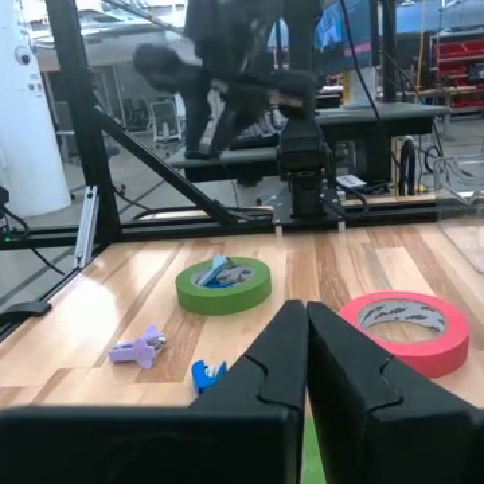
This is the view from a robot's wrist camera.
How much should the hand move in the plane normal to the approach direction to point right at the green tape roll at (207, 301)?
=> 7.8cm to the left; 18.5cm down
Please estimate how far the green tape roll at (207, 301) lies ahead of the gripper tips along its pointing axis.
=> around 35.4cm
